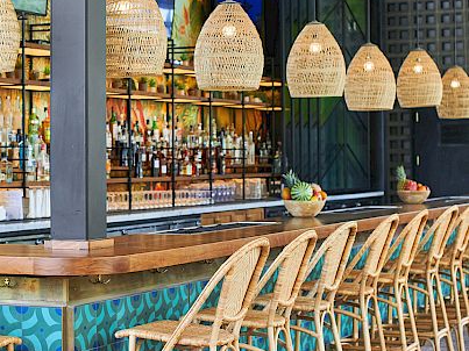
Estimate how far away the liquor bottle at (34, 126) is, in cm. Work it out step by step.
Opposite edges: (35, 108), (33, 141)
True size: about 24.4 cm
Size in the image = sqrt((35 - 33)^2 + (141 - 108)^2) = 33 px
Focal length: about 1130 px
Depth = focal length * true size / size in the image = 1130 * 24.4 / 33 = 835.5 cm
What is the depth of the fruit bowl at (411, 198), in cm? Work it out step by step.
Opposite edges: (397, 194), (429, 194)
True size: about 27.2 cm
Size in the image = 429 - 397 = 32 px
Depth = focal length * true size / size in the image = 1130 * 27.2 / 32 = 960.5 cm
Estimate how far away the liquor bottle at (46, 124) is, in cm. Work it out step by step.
Opposite edges: (47, 107), (47, 146)
True size: about 29.6 cm
Size in the image = 146 - 107 = 39 px
Depth = focal length * true size / size in the image = 1130 * 29.6 / 39 = 857.6 cm
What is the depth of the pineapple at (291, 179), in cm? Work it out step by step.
Opposite edges: (285, 172), (295, 185)
True size: about 11.2 cm
Size in the image = sqrt((295 - 285)^2 + (185 - 172)^2) = 16 px
Depth = focal length * true size / size in the image = 1130 * 11.2 / 16 = 791.0 cm
